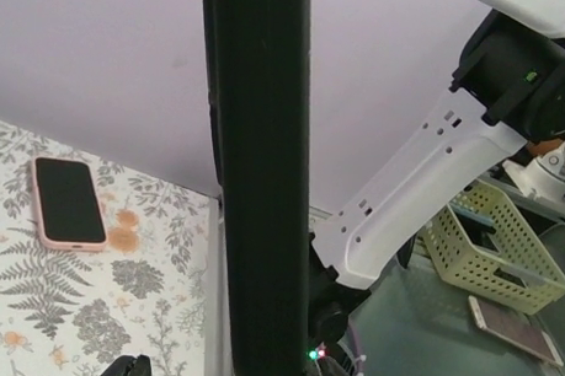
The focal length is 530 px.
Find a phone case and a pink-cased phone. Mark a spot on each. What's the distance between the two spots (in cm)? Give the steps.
Phone case: pixel (67, 246), depth ≈ 58.4 cm
Pink-cased phone: pixel (74, 194), depth ≈ 64.6 cm
Difference across the image ≈ 5.7 cm
Depth difference = 64.6 - 58.4 = 6.2 cm
Straight-line distance = √(difference across the image² + depth difference²) = √(5.7² + 6.2²) = 8.4 cm
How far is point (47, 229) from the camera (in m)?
0.586
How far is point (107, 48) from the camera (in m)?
0.720
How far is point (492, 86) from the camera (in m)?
0.412
